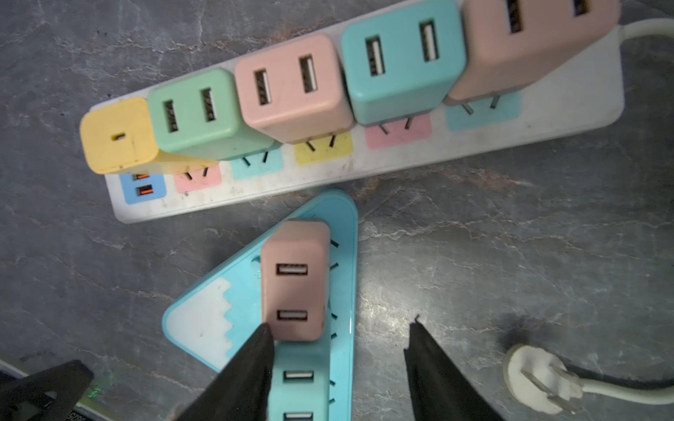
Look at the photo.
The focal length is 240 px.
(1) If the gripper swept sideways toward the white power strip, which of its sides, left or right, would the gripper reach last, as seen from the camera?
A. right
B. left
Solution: A. right
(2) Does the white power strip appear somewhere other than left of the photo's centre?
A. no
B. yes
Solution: B. yes
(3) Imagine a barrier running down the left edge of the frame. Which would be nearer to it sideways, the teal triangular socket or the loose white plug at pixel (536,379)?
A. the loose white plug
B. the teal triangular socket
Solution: B. the teal triangular socket
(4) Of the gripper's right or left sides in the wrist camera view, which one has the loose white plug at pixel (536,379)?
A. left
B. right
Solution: B. right
